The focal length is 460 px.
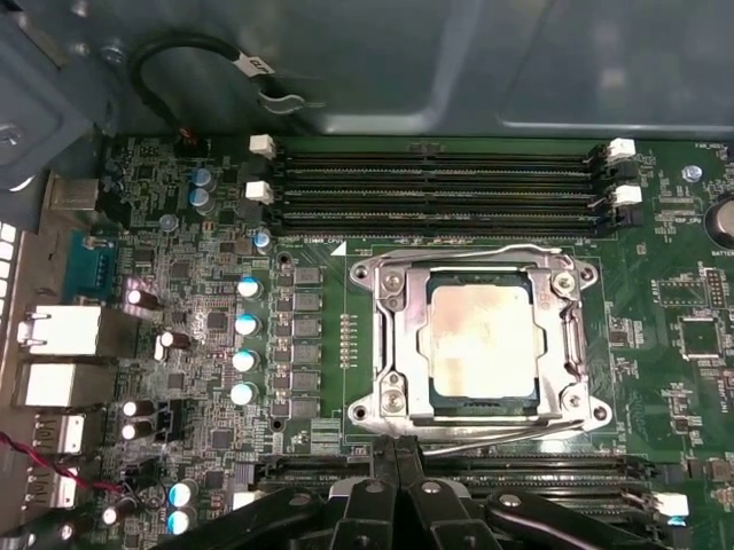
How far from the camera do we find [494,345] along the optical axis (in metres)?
0.175

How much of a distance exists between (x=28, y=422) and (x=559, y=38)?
0.722ft

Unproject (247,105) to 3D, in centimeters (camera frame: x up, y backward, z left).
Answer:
(7.1, -18.4, 4.8)

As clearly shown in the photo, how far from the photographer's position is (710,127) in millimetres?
196

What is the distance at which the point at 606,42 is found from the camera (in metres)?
0.148

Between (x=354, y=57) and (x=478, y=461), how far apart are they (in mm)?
155

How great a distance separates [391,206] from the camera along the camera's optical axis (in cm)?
19.2

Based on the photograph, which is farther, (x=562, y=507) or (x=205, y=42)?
(x=205, y=42)

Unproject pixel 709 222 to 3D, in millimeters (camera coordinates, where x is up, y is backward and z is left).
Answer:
(24, -193, -148)

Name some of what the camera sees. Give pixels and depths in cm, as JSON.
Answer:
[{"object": "cpu", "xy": [481, 342], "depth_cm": 17.5}, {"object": "motherboard", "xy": [678, 285], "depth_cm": 18.9}]

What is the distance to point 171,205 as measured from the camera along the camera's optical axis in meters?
0.194

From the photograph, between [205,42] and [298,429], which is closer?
[205,42]

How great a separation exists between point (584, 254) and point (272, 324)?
0.437 feet

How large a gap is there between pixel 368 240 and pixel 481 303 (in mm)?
53

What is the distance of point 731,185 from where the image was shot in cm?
19.9

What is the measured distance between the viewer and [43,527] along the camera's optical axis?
15.7 cm

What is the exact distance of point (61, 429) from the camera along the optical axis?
160 millimetres
